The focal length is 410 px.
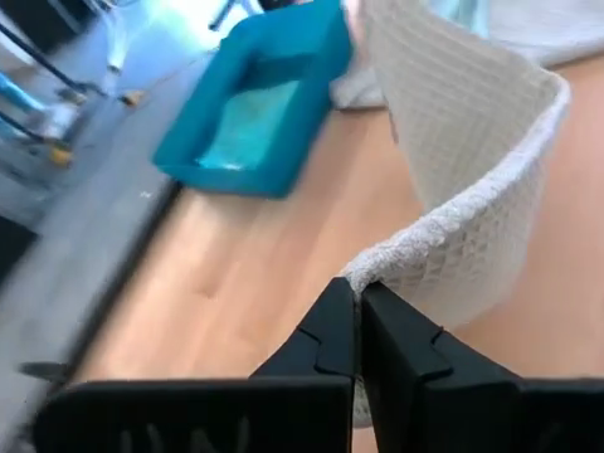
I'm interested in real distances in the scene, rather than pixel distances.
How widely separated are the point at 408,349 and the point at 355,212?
1.096ft

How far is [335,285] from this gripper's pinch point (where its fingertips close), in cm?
1.2

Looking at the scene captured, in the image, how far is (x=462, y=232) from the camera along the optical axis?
115 millimetres

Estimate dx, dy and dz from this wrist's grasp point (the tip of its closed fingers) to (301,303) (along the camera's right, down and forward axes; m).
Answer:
(-0.013, 0.051, 0.267)

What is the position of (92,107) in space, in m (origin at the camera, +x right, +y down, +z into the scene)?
(-1.604, -0.910, 3.145)

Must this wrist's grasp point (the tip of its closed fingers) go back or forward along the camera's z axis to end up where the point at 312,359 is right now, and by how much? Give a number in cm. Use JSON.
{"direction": "back", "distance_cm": 4.5}

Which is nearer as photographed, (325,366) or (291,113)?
(325,366)

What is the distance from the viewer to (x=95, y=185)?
8.500ft

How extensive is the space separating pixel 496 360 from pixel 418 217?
0.14 meters

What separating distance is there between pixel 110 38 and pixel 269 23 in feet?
12.62

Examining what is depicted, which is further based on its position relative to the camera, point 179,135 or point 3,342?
point 3,342

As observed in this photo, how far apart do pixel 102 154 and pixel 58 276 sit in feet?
2.93

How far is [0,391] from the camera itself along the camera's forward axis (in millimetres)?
2034

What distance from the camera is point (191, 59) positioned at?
277.0 centimetres

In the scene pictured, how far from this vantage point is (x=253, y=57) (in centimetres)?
60.8

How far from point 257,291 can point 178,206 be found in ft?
0.67

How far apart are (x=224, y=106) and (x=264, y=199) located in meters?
0.18

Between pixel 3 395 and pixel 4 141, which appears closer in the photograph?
pixel 3 395

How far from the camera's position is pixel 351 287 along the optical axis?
9.9cm

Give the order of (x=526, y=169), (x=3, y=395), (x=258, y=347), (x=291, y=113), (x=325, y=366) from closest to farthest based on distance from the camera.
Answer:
(x=325, y=366)
(x=526, y=169)
(x=258, y=347)
(x=291, y=113)
(x=3, y=395)

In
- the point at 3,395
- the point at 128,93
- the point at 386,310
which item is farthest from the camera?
the point at 128,93

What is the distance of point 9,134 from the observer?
3014mm

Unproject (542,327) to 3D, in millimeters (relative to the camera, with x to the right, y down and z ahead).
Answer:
(163, 69, 269)

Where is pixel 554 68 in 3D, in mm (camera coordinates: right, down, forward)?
(230, -144, 363)

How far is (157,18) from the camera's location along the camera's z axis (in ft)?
11.36

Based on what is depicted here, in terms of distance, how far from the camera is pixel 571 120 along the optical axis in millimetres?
331

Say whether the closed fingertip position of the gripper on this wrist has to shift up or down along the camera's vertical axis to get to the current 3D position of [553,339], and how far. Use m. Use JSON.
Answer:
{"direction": "down", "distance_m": 0.055}
